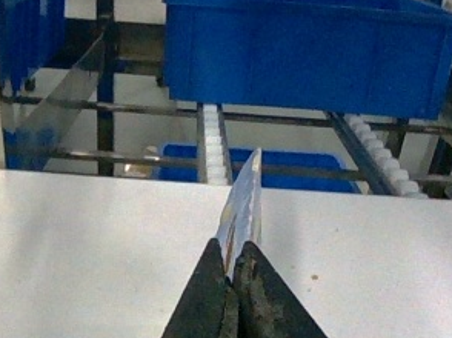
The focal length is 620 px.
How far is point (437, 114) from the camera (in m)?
0.994
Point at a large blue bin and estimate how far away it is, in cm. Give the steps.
Pixel: (246, 42)
Edges: (166, 37), (451, 59)
Size in pixels = √((451 - 166)² + (59 - 37)²) = 286 px
True size ≈ 45.0 cm
Depth = focal length · true size / size in pixels = 620 · 45.0 / 286 = 97.6 cm
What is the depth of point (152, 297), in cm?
44.6
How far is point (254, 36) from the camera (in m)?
0.951
